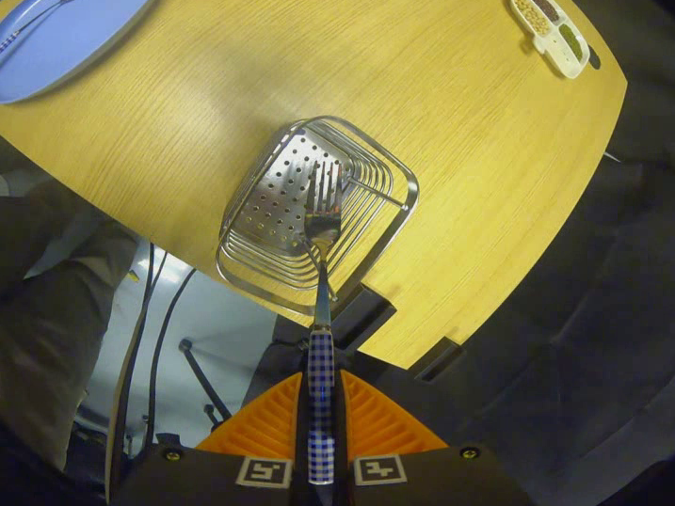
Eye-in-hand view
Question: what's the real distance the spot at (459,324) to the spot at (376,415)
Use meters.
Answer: ~0.316 m.

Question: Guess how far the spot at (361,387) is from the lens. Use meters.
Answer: ~0.121 m.

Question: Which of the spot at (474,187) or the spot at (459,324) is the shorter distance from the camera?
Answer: The spot at (474,187).

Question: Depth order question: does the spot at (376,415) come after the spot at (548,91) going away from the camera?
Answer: No.

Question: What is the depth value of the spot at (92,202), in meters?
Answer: ~0.195 m.

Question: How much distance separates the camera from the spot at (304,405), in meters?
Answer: ~0.107 m.

